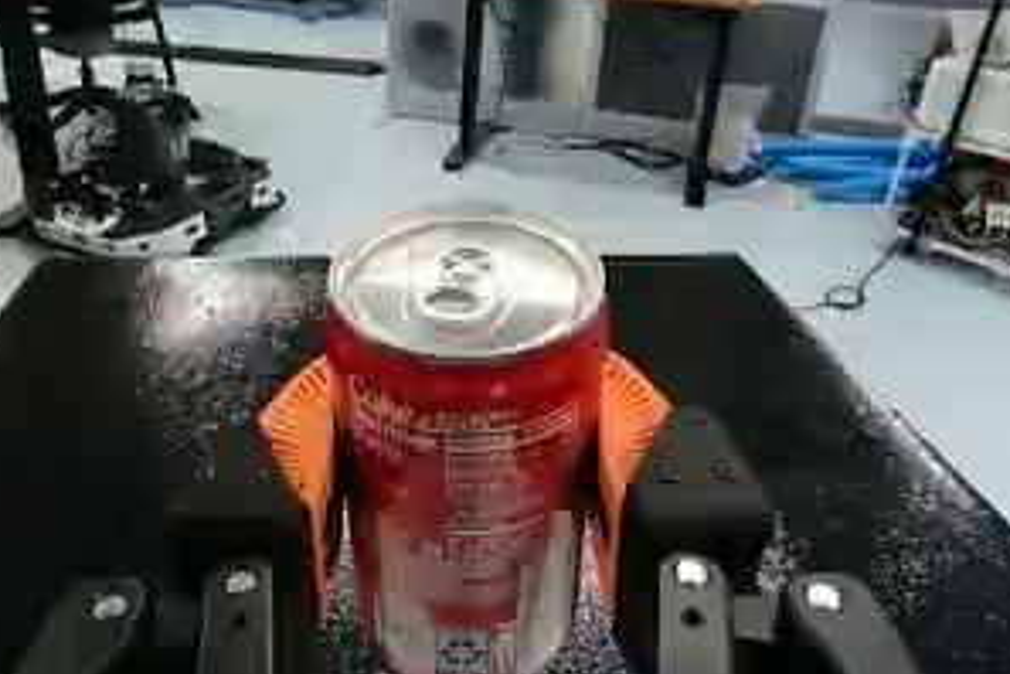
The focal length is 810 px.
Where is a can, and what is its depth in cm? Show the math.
Pixel: (470, 314)
Endpoints: (351, 452), (579, 452)
Apparent span = 579 - 351 = 228 px
Actual span: about 4.7 cm
Distance from the camera = focal length * actual span / apparent span = 810 * 4.7 / 228 = 16.7 cm
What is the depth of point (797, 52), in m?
3.117
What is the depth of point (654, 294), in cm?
51.2
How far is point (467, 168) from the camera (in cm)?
307.0
